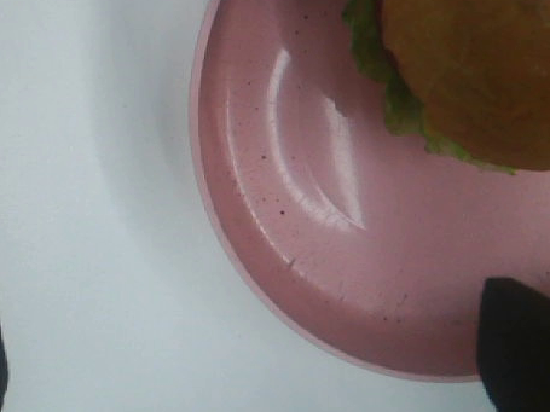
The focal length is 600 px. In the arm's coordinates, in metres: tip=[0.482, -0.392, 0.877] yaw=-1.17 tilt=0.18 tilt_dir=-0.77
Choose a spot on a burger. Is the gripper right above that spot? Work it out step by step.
Burger: at (481, 10)
Going straight down, the gripper lands at: (174, 163)
Error right in the picture ~ 0.068 m
Error up in the picture ~ 0.060 m
Picture right, in the arm's axes = (cos(yaw), sin(yaw)) = (cos(-1.17), sin(-1.17)) = (0.390, -0.921)
Picture up, in the arm's axes = (-sin(yaw), cos(yaw)) = (0.921, 0.390)
Move = error right * picture right + error up * picture up = 0.068 * (0.390, -0.921) + 0.060 * (0.921, 0.390) = (0.082, -0.039) m
Goal = tip + move = (0.482, -0.392) + (0.082, -0.039) = (0.564, -0.431) m
Distance to move = sqrt(0.082**2 + (-0.039)**2) = 0.091 m
Lined up (within 0.02 m)? 0.091 >= 0.02, so no
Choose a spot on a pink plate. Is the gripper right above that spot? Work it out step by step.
Pink plate: at (369, 239)
Going straight down, the gripper lands at: (174, 163)
Error right in the picture ~ 0.078 m
Error up in the picture ~ -0.033 m
Picture right, in the arm's axes = (cos(yaw), sin(yaw)) = (cos(-1.17), sin(-1.17)) = (0.390, -0.921)
Picture up, in the arm's axes = (-sin(yaw), cos(yaw)) = (0.921, 0.390)
Move = error right * picture right + error up * picture up = 0.078 * (0.390, -0.921) + (-0.033) * (0.921, 0.390) = (0.000, -0.085) m
Goal = tip + move = (0.482, -0.392) + (0.000, -0.085) = (0.482, -0.477) m
Distance to move = sqrt(0.000**2 + (-0.085)**2) = 0.085 m
Lined up (within 0.02 m)? 0.085 >= 0.02, so no
